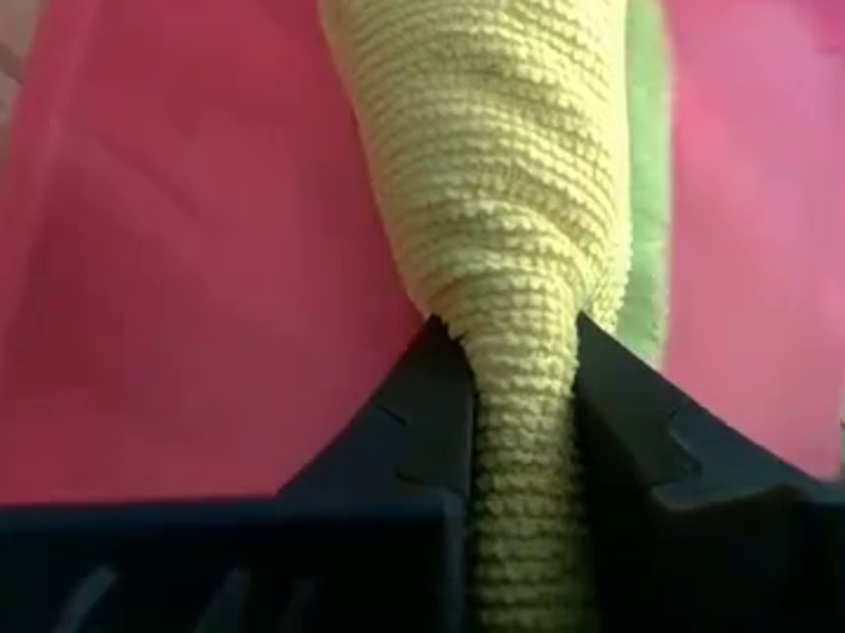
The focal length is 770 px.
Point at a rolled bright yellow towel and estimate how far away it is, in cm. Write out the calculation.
Location: (483, 67)
Edge pixels: (379, 210), (629, 208)
Apparent size = √((629 − 379)² + (210 − 208)²) = 250 px
Physical size ≈ 3.2 cm
Distance from the camera = focal length × physical size / apparent size = 770 × 3.2 / 250 = 9.9 cm
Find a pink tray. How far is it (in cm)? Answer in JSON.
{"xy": [194, 140], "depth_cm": 17.1}
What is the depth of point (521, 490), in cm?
7.5
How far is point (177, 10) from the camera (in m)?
0.169
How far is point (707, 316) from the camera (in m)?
0.252
